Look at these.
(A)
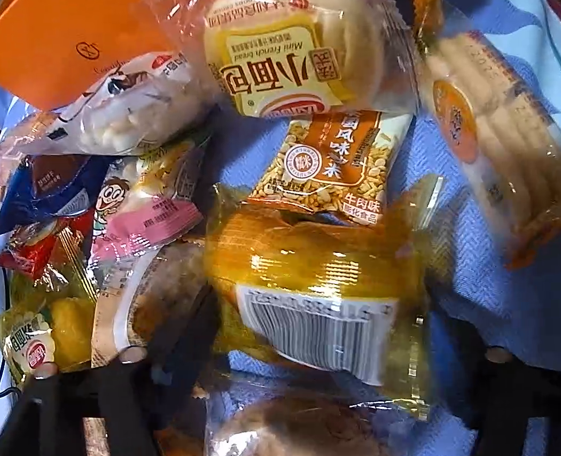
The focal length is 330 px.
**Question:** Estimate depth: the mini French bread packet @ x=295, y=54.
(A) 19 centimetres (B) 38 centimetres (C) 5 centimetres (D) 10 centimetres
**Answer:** (D)

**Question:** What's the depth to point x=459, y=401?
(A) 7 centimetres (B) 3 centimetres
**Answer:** (A)

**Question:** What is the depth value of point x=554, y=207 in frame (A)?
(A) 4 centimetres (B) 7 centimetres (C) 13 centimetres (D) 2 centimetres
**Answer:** (B)

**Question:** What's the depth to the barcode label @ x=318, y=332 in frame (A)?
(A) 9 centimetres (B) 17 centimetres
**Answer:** (A)

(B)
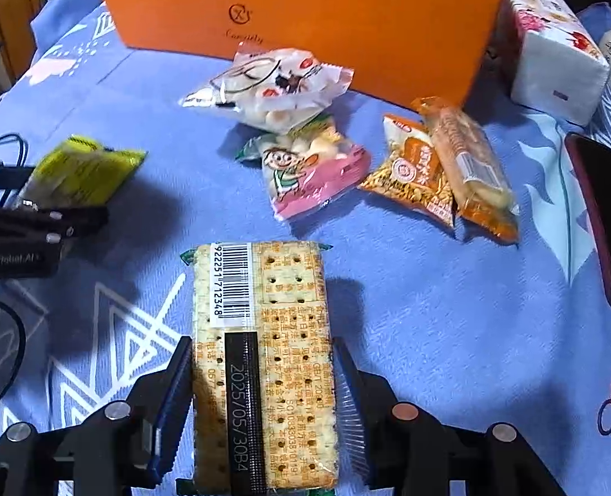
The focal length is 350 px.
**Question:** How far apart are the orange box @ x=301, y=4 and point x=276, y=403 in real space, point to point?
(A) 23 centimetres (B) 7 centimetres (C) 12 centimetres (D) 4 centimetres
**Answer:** (A)

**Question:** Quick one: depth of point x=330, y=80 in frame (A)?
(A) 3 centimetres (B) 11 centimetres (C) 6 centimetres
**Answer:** (B)

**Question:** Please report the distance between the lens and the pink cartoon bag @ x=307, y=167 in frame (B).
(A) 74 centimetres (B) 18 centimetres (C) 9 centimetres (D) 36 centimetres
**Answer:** (B)

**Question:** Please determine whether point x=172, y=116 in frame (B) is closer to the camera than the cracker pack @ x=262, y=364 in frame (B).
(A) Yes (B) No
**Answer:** (B)

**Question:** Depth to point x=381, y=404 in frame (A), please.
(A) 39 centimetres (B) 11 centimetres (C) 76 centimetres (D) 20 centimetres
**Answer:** (B)

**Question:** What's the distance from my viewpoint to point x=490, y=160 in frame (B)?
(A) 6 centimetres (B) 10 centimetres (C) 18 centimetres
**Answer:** (C)

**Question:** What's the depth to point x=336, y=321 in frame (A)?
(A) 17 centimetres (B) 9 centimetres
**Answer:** (B)

